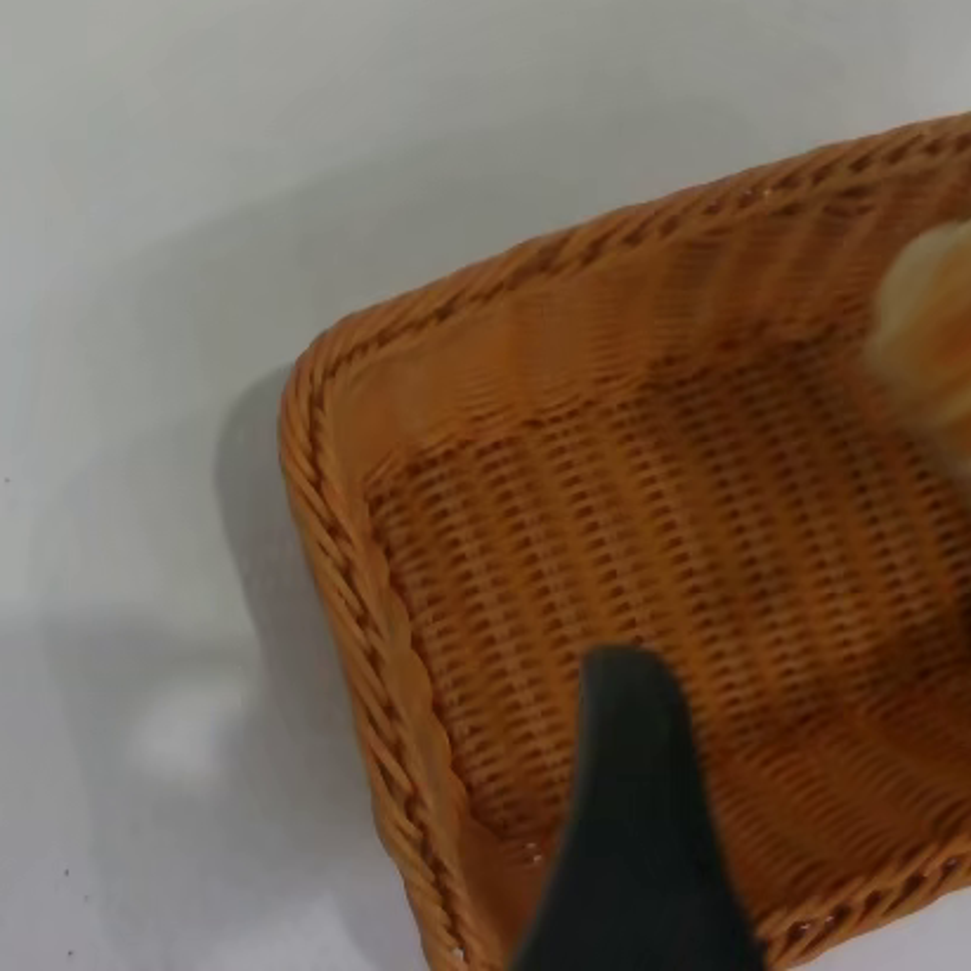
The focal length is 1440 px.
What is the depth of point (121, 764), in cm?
45.0
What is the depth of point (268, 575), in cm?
47.0
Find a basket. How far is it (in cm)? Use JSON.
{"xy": [580, 497], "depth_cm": 48.3}
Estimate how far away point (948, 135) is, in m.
0.444
